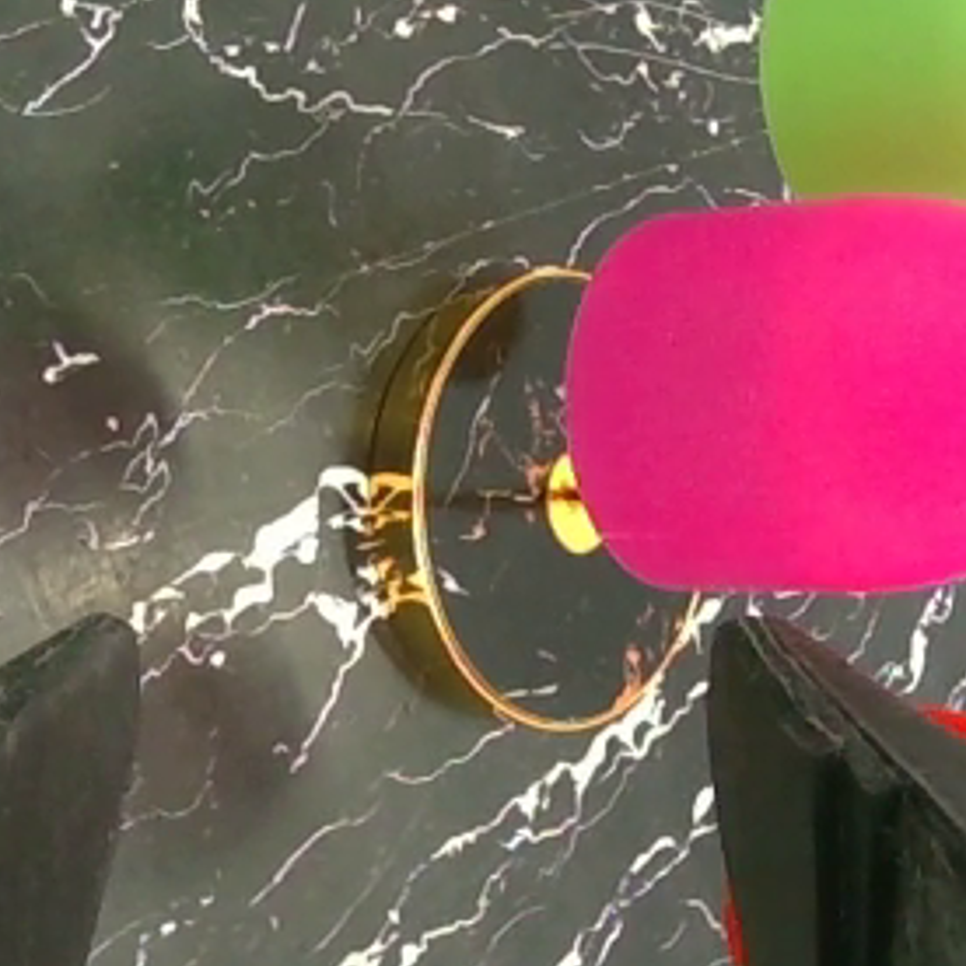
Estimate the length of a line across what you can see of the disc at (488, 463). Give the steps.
Real size ≈ 14.5 cm
Opposite edges: (436, 316), (580, 725)
Size in the image = √((580 - 436)² + (725 - 316)²) = 434 px
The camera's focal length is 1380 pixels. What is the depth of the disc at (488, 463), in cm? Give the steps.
Distance from the camera = focal length · real size / size in the image = 1380 · 14.5 / 434 = 46.1 cm
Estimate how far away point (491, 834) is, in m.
0.462
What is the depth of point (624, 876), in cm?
51.3
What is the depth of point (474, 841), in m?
0.455
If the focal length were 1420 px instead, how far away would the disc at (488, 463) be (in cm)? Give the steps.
Distance from the camera = focal length · real size / size in the image = 1420 · 14.5 / 434 = 47.4 cm
